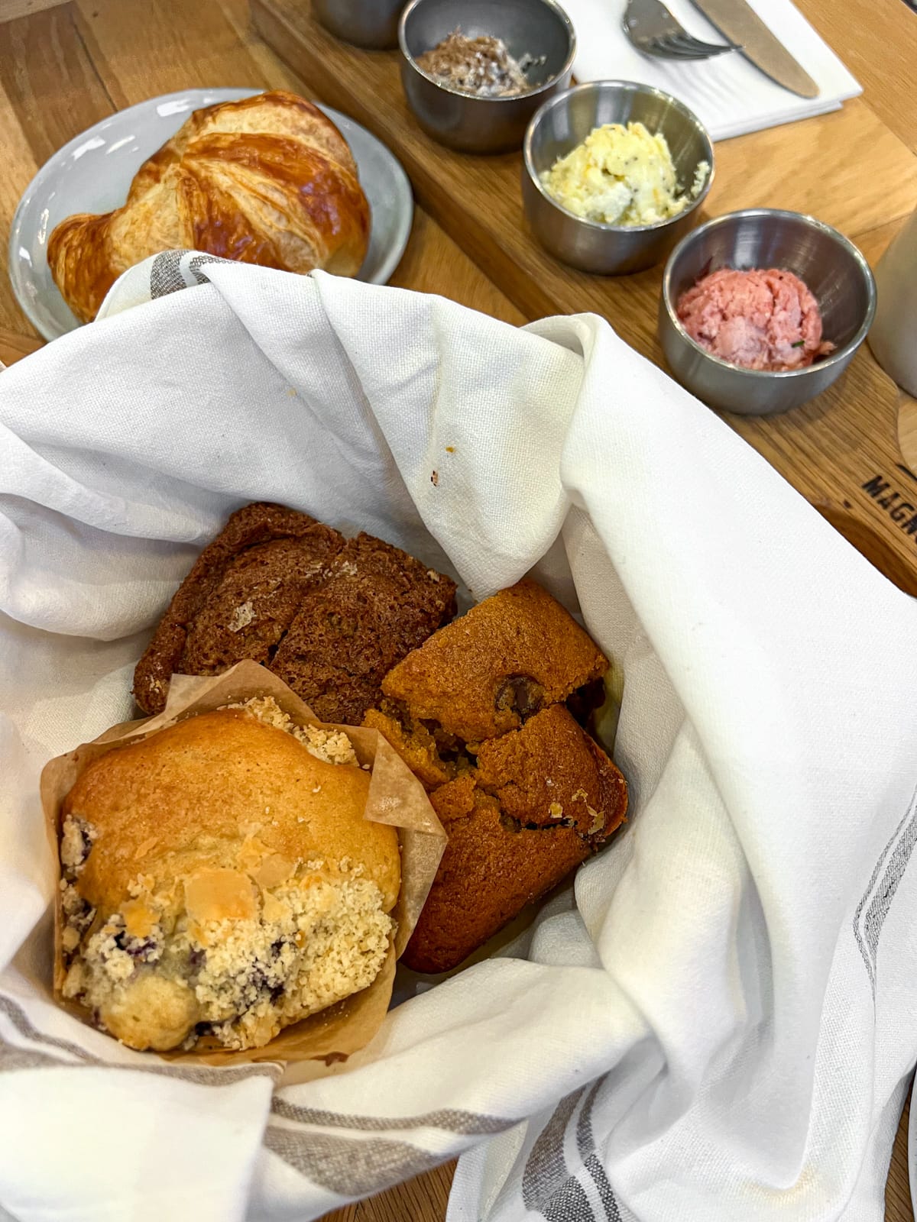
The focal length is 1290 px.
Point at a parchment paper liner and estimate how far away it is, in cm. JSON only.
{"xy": [379, 808], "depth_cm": 34.4}
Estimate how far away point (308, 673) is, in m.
0.377
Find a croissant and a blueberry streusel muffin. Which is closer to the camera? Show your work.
Croissant: at (226, 199), depth ≈ 47.9 cm
Blueberry streusel muffin: at (223, 881), depth ≈ 32.3 cm
Comparison: 32.3 < 47.9
Closer: blueberry streusel muffin
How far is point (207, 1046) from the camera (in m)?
0.329
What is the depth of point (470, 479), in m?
0.378
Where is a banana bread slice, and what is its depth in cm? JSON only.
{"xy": [297, 612], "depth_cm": 38.8}
